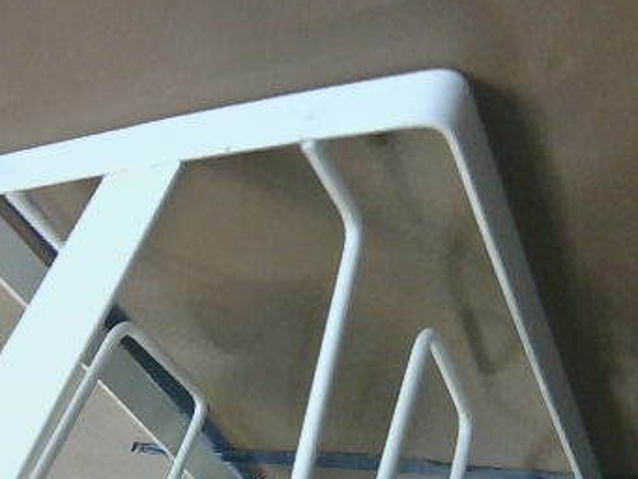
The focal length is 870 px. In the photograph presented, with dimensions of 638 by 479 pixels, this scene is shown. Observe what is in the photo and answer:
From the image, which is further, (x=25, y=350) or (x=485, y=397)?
(x=485, y=397)

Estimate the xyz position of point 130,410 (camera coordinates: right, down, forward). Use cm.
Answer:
(-5.8, 5.3, 26.2)

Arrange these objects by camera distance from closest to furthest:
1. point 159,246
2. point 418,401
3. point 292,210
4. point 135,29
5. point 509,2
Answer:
point 509,2 → point 135,29 → point 292,210 → point 159,246 → point 418,401

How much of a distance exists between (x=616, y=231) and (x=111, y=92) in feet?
0.351

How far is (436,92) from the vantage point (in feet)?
0.505

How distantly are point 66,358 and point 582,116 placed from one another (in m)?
0.100

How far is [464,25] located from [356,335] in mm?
98

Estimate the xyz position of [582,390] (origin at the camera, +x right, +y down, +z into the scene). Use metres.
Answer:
(0.066, 0.038, 0.219)

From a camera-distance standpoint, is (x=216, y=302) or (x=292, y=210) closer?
(x=292, y=210)

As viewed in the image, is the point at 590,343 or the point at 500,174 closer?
the point at 500,174

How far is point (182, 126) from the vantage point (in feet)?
0.592

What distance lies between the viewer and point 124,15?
16.8cm

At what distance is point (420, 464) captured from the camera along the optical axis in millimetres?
270

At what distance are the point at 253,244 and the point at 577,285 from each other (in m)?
0.074

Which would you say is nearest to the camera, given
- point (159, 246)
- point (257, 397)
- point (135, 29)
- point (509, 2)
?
point (509, 2)

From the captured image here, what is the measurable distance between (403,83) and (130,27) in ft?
0.178

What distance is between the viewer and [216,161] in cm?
19.2

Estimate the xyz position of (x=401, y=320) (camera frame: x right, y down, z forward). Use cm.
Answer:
(2.0, 2.0, 21.8)

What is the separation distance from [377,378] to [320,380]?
0.084 meters

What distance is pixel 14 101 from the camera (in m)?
0.194

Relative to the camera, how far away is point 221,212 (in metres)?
0.204

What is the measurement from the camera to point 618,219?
176mm

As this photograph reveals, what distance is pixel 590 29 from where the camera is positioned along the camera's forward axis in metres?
0.147
